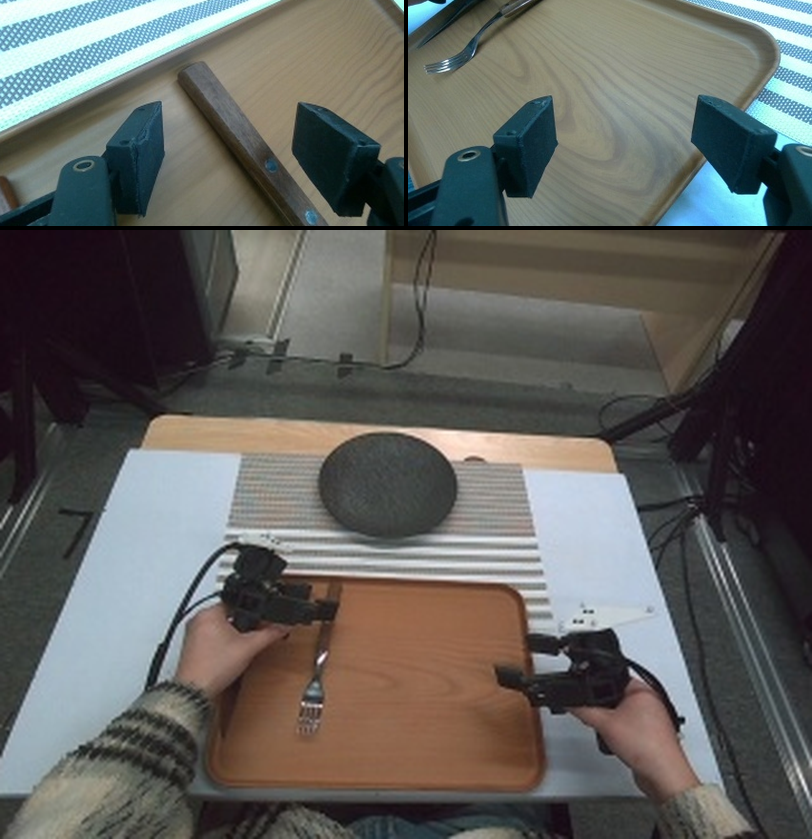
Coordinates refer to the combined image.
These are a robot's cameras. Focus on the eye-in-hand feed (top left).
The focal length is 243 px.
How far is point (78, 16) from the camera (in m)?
0.121
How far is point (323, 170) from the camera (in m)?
0.081
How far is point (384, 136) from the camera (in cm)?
17.5
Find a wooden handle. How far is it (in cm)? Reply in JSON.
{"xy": [247, 145], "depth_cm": 11.3}
